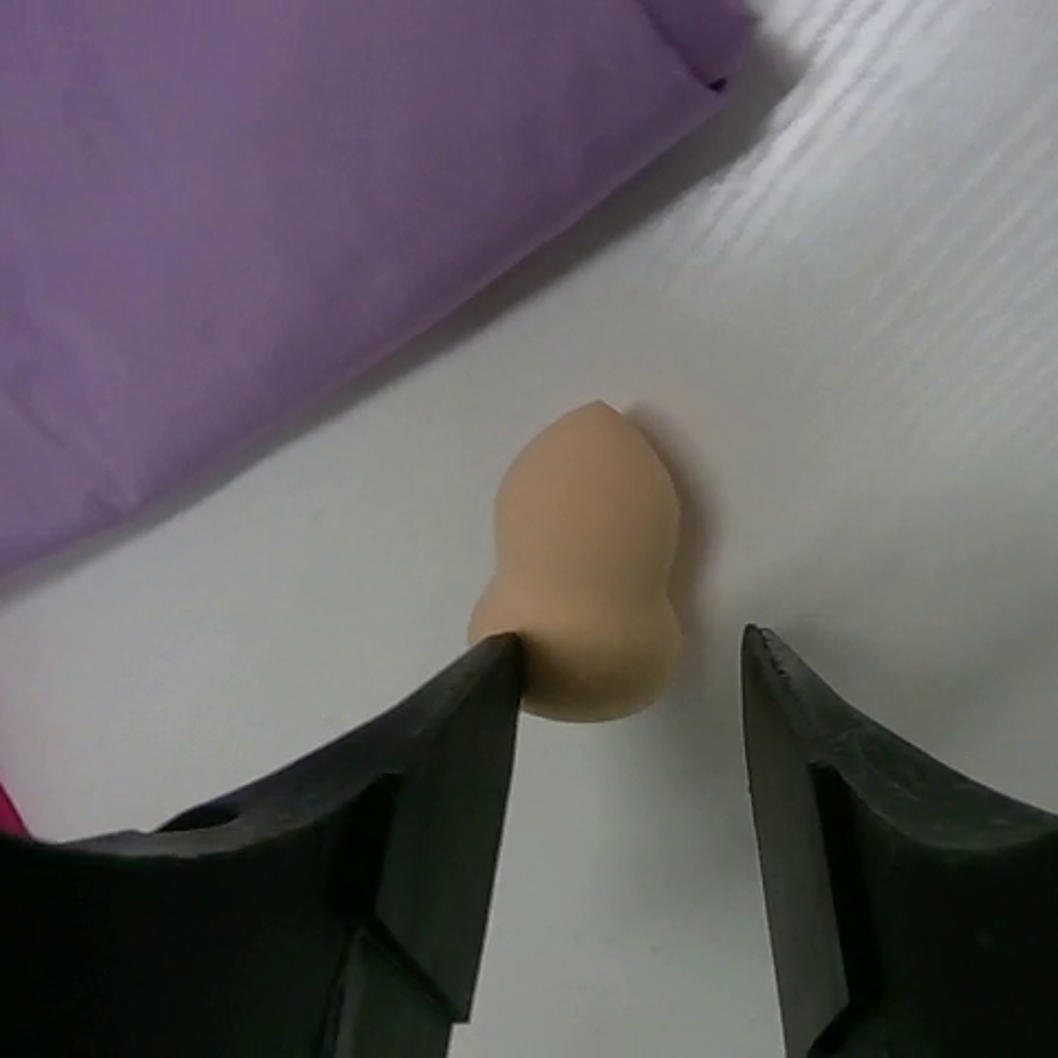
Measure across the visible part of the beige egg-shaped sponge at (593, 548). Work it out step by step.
Physical size ≈ 5.5 cm
Edge pixels: (558, 719), (622, 412)
Apparent size = √((622 - 558)² + (719 - 412)²) = 314 px
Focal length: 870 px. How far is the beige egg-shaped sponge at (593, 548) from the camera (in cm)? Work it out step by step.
Depth = focal length · physical size / apparent size = 870 · 5.5 / 314 = 15.2 cm
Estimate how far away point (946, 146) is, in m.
0.137
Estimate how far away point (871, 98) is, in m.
0.138
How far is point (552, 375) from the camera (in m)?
0.171
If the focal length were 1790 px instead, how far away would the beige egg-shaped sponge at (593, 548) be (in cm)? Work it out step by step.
Depth = focal length · physical size / apparent size = 1790 · 5.5 / 314 = 31.4 cm
